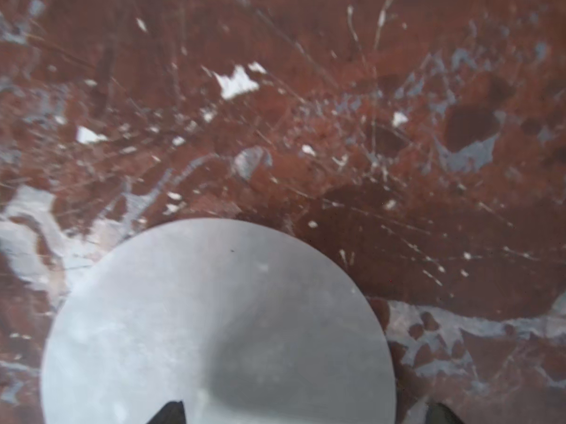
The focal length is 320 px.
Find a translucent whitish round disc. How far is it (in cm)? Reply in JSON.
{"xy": [204, 332], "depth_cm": 10.8}
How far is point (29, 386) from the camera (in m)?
0.111
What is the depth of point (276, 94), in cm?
10.0
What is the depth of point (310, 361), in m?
0.108
